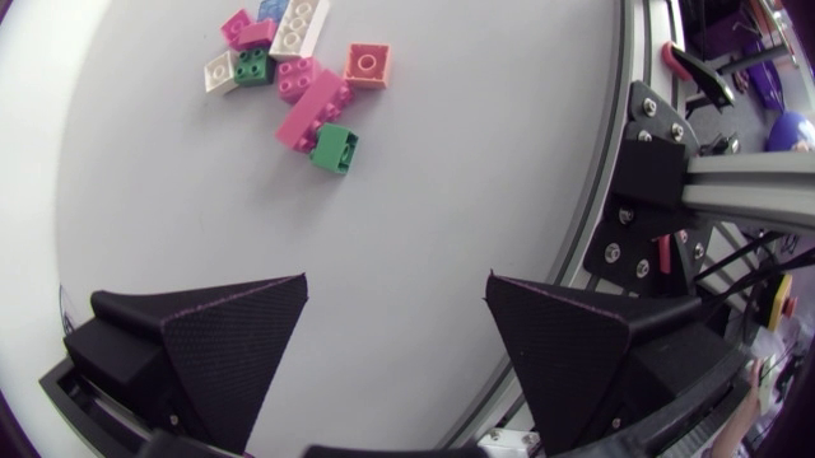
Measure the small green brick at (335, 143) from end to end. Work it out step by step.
Real size ≈ 3.1 cm
Edge pixels: (327, 168), (341, 126)
Size in pixels = √((341 - 327)² + (168 - 126)²) = 44 px
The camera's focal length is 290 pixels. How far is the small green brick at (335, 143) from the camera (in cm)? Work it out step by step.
Depth = focal length · real size / size in pixels = 290 · 3.1 / 44 = 20.4 cm
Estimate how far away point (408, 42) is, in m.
0.21
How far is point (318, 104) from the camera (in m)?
0.19
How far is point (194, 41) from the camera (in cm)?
23.2
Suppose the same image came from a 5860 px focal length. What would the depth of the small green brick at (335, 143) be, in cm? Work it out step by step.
Depth = focal length · real size / size in pixels = 5860 · 3.1 / 44 = 412.9 cm
